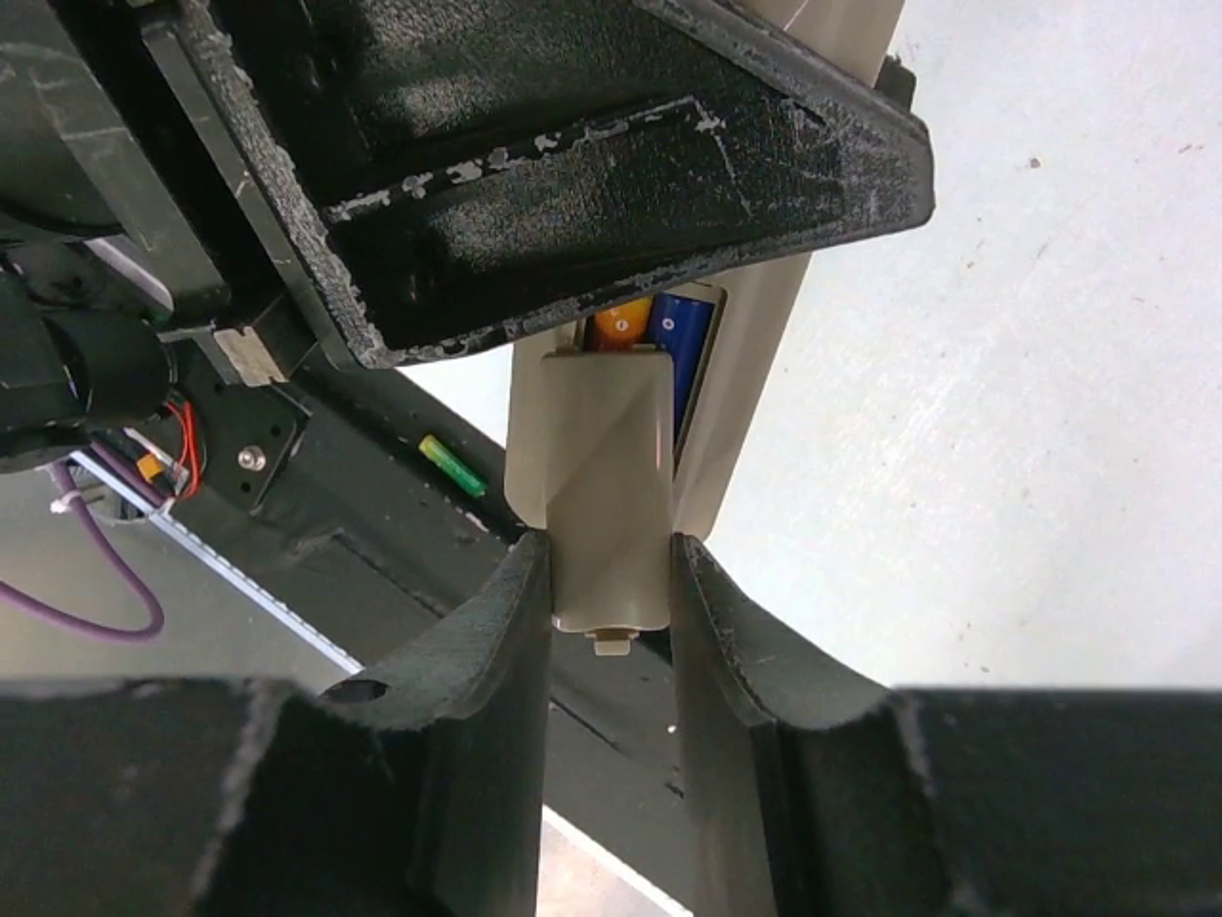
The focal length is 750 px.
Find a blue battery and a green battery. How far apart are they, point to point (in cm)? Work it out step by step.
Blue battery: at (680, 319), depth ≈ 12.8 cm
Green battery: at (434, 449), depth ≈ 40.6 cm
Difference across the image ≈ 11.2 cm
Depth difference = 40.6 - 12.8 = 27.8 cm
Total distance = √(difference across the image² + depth difference²) = √(11.2² + 27.8²) = 30.0 cm
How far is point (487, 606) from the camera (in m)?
0.103
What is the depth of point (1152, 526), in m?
0.337
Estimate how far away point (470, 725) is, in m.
0.062
